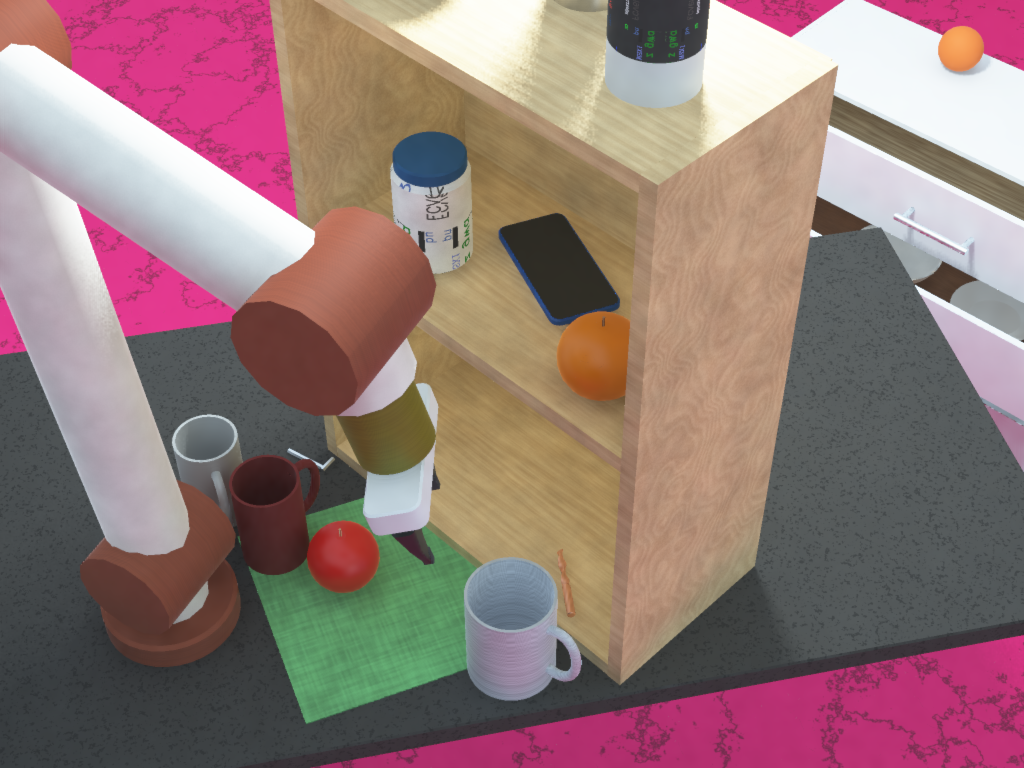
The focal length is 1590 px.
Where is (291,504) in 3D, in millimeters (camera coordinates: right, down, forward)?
(-226, 124, 1631)

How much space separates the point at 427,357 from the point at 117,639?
479mm

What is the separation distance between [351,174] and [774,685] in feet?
4.17

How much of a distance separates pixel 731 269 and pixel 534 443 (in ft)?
1.81

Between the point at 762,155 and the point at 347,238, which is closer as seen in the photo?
the point at 347,238

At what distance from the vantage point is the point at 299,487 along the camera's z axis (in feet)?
5.38

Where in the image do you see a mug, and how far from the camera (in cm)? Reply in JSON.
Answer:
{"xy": [278, 524], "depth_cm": 163.6}

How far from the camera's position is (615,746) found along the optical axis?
7.907ft

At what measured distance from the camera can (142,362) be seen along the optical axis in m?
1.92

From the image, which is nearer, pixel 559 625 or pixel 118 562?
pixel 118 562

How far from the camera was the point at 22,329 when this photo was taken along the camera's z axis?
134.9cm

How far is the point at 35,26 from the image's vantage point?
1.20 meters

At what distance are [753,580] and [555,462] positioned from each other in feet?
0.85

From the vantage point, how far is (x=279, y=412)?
186.2 cm

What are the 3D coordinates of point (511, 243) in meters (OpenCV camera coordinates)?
(0.000, -0.138, 1.559)

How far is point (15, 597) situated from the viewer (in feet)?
5.50

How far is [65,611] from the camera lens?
5.453 feet

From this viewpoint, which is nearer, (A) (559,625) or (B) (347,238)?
(B) (347,238)
